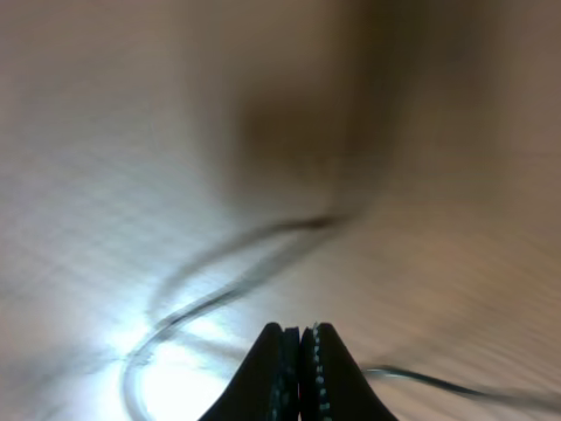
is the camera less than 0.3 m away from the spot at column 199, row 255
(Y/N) Y
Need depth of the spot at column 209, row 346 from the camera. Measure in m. 0.16 m from the camera.
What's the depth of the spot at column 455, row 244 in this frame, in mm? Roughly 161 mm from the viewpoint.
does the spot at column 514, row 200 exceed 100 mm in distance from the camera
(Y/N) Y
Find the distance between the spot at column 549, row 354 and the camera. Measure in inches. Around 7 in.
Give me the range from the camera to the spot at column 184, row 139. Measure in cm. That's 14 cm.
